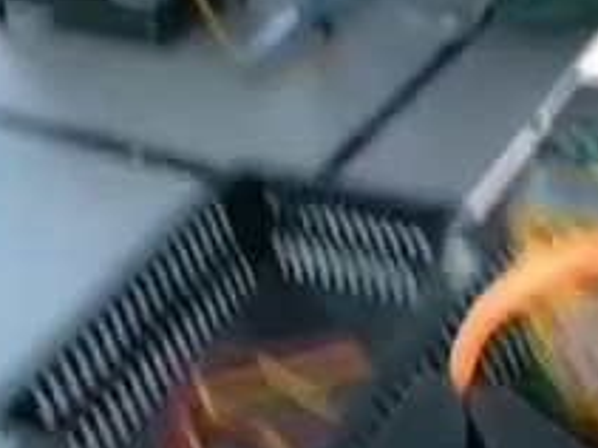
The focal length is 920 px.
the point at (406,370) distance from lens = 11 inches.
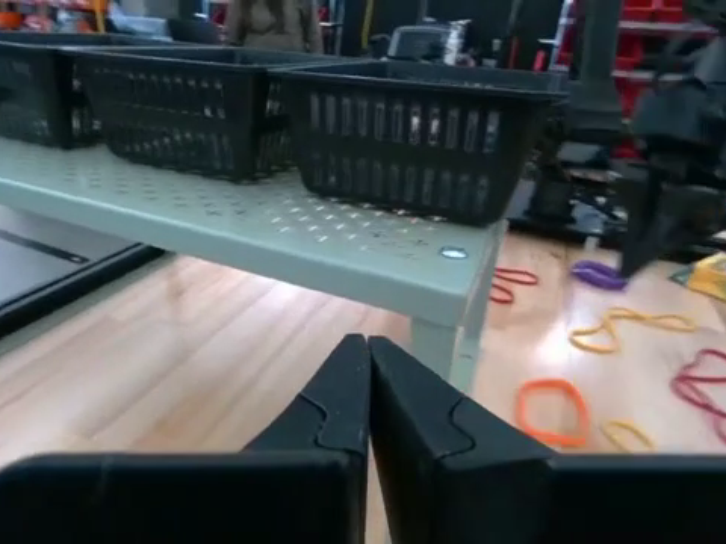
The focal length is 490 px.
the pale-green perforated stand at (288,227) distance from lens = 7 inches.
